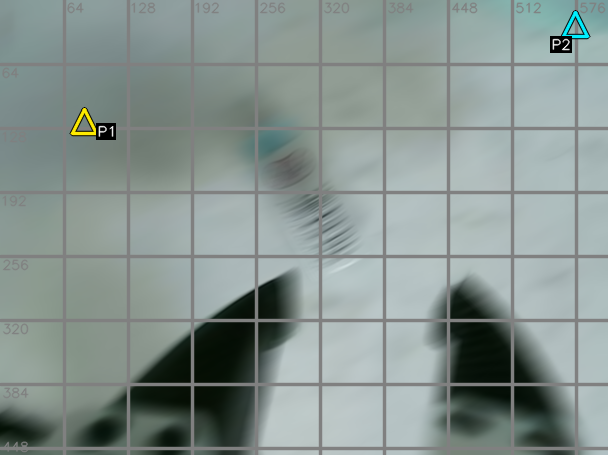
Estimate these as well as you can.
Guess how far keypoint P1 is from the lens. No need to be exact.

157 millimetres

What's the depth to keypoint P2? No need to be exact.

176 millimetres

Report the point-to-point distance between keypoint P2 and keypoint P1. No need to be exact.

197 millimetres

